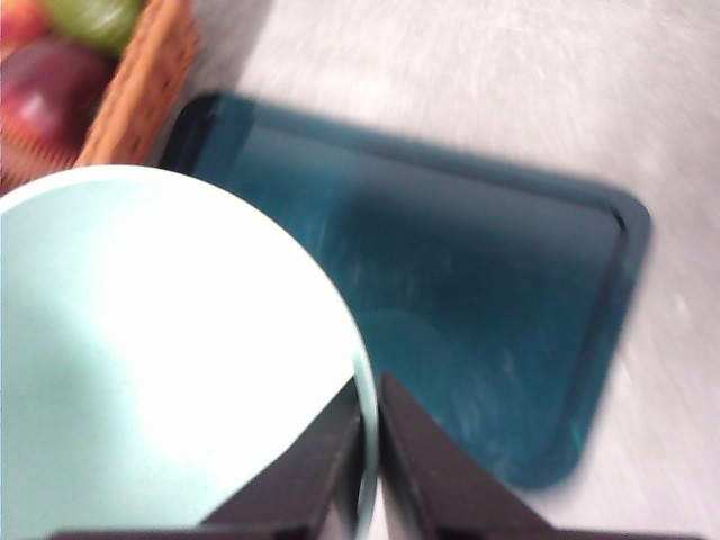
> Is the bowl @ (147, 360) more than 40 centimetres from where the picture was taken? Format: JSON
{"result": false}
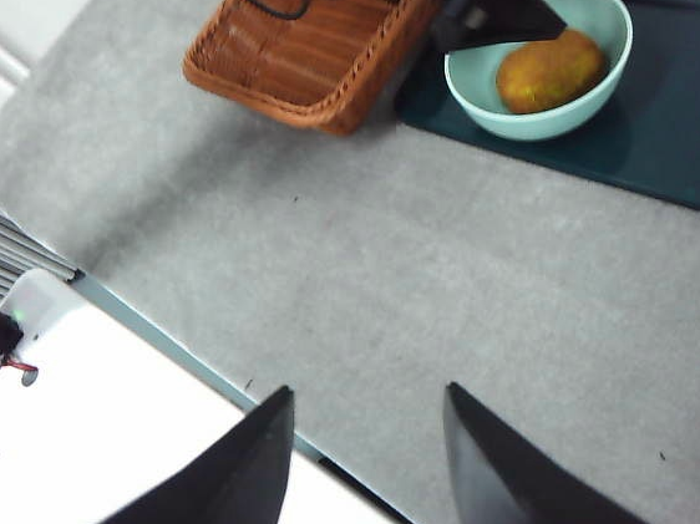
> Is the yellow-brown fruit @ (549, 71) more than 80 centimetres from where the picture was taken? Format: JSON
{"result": false}
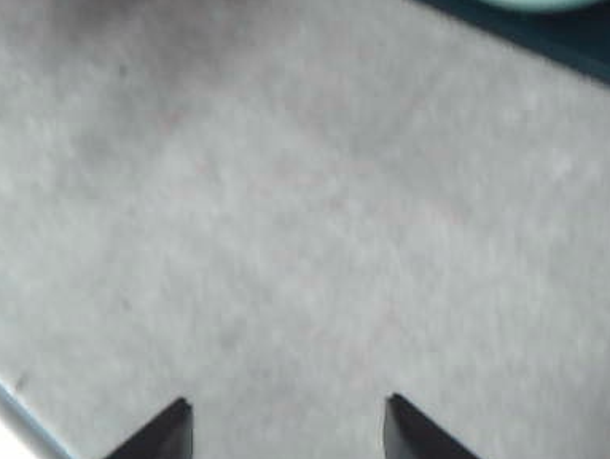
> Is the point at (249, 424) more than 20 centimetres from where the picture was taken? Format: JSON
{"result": true}
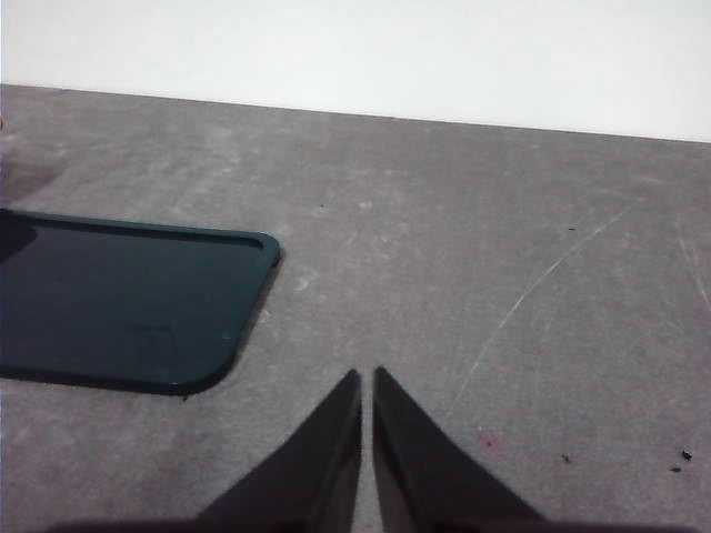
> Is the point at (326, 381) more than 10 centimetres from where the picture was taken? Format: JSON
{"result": true}
